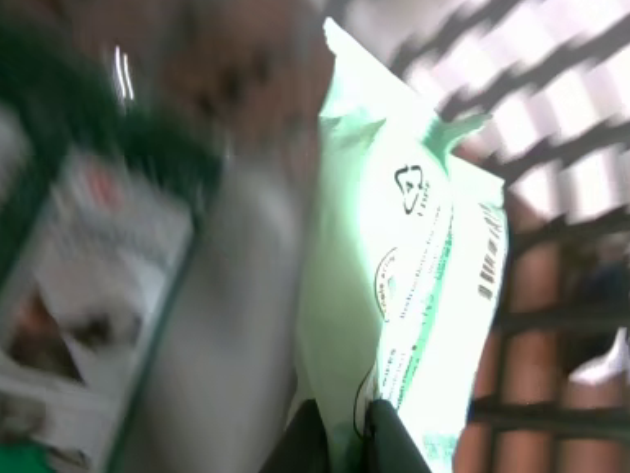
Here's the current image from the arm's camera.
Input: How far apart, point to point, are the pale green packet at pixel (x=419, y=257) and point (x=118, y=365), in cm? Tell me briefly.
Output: The distance from the pale green packet at pixel (x=419, y=257) to point (x=118, y=365) is 15.9cm.
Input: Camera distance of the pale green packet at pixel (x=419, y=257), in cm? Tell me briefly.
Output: The pale green packet at pixel (x=419, y=257) sits 11.2cm from the camera.
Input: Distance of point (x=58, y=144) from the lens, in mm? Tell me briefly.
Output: From the lens, point (x=58, y=144) is about 222mm away.
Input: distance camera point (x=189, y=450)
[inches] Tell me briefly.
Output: Point (x=189, y=450) is at a depth of 9.3in.
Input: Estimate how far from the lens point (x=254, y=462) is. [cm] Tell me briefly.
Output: The estimated depth of point (x=254, y=462) from the camera is 25.8cm.
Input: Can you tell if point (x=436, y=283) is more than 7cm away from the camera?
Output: yes
